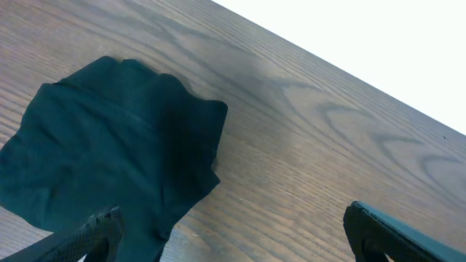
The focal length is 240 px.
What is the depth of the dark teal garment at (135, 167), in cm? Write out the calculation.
Physical size ≈ 19.6 cm
Endpoints: (26, 110), (198, 201)
Size in the image = √((198 − 26)² + (201 − 110)²) = 195 px
Distance = focal length × physical size ÷ size in the image = 240 × 19.6 ÷ 195 = 24.1 cm
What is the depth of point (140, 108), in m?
0.26
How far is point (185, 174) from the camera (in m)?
0.26
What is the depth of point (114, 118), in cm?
24.6
